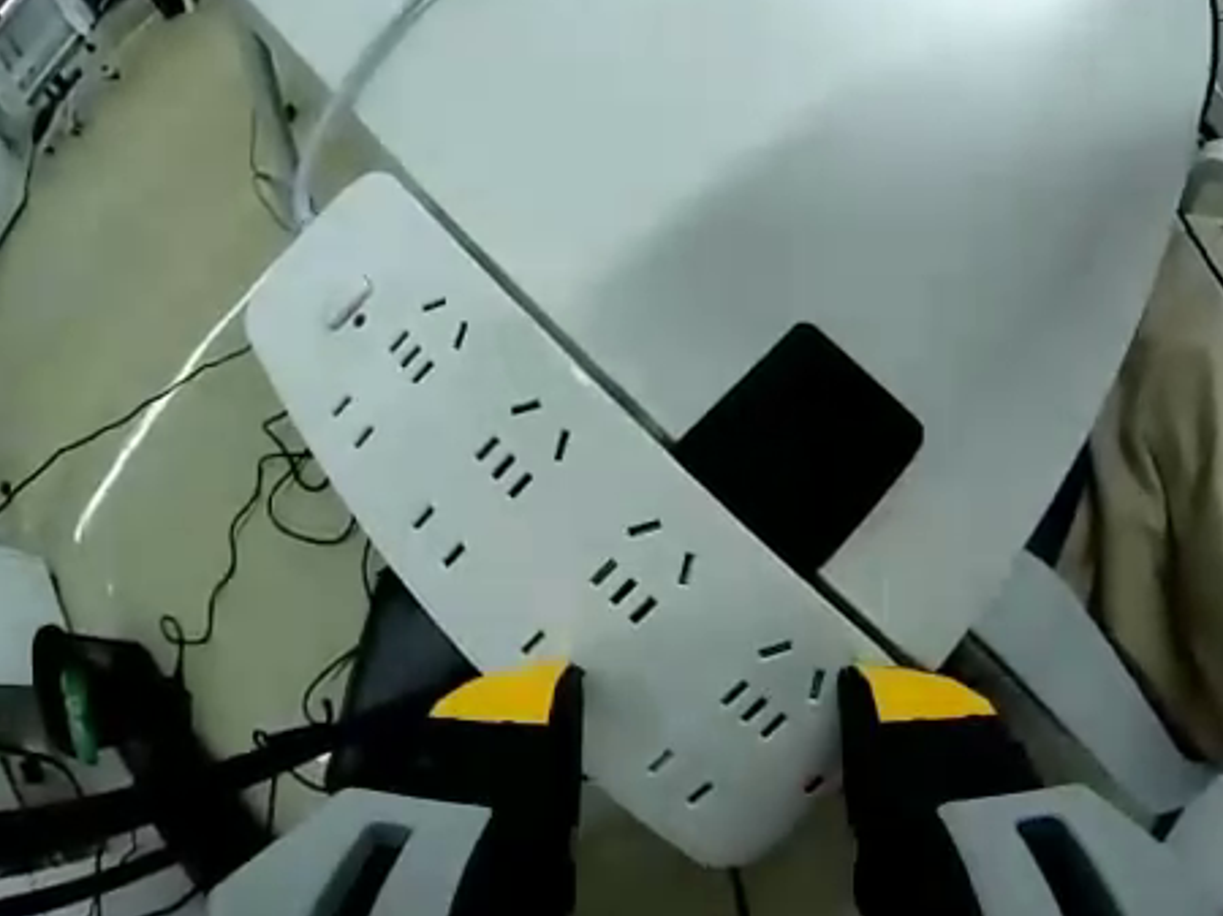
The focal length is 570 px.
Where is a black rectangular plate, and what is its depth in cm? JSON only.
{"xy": [805, 438], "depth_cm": 15.4}
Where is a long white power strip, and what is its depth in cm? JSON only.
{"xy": [528, 501], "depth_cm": 13.4}
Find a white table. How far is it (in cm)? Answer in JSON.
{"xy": [881, 80], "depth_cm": 20.4}
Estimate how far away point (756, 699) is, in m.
0.123
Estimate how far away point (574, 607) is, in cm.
12.8
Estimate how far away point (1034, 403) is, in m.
0.164
